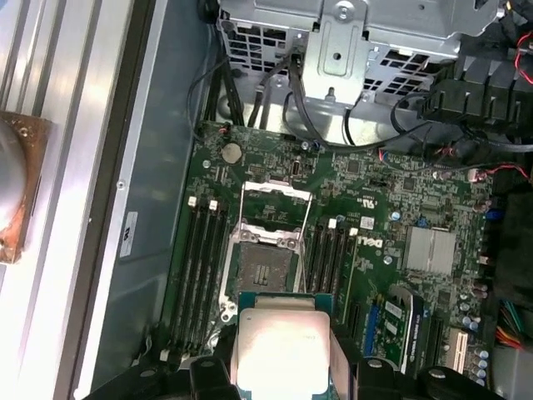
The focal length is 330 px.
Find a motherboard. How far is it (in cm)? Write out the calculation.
Location: (354, 228)
Opposite edges: (177, 235), (481, 267)
Size in the image = sqrt((481 - 177)^2 + (267 - 235)^2) = 306 px
Actual size: about 30.4 cm
Distance = focal length * actual size / size in the image = 330 * 30.4 / 306 = 32.8 cm
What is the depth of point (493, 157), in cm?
32.2
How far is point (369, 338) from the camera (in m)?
0.318
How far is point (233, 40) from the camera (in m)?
0.293
